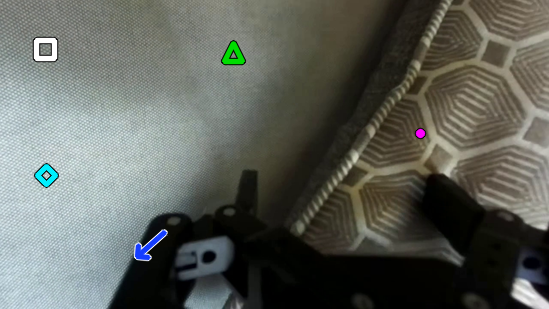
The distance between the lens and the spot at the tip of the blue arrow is 3.6 inches.
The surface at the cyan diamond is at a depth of 6.6 inches.
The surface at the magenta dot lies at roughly 6.4 inches from the camera.
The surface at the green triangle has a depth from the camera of 8.2 inches.
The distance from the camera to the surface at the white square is 6.5 inches.
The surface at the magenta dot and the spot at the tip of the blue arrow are 5.5 inches apart.
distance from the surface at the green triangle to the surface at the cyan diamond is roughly 5.1 inches
